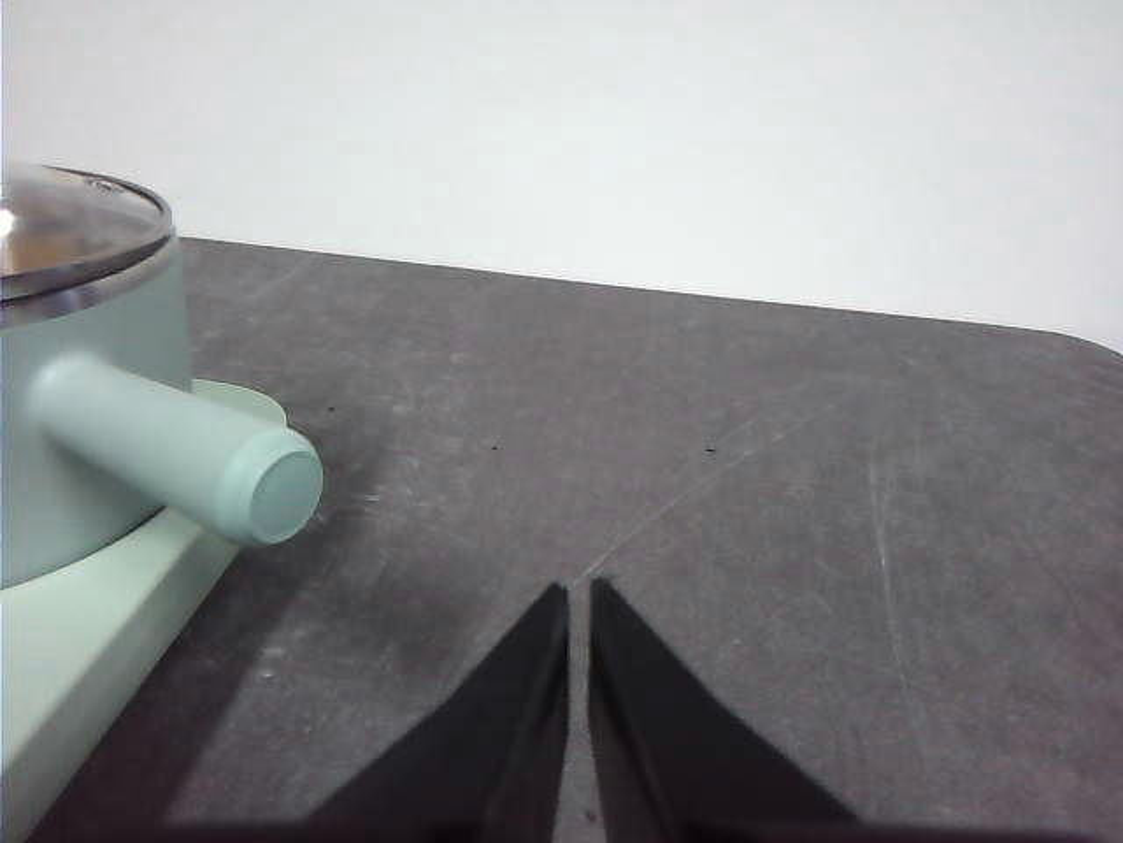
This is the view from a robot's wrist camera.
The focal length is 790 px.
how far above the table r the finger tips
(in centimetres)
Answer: 14
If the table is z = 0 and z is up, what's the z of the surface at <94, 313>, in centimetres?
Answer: 13
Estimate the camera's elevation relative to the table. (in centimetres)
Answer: 23
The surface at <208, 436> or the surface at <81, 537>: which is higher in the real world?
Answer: surface at <208, 436>
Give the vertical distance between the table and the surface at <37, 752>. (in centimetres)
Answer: 5
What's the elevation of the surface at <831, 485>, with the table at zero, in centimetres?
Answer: 0
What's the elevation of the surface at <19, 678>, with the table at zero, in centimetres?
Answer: 6
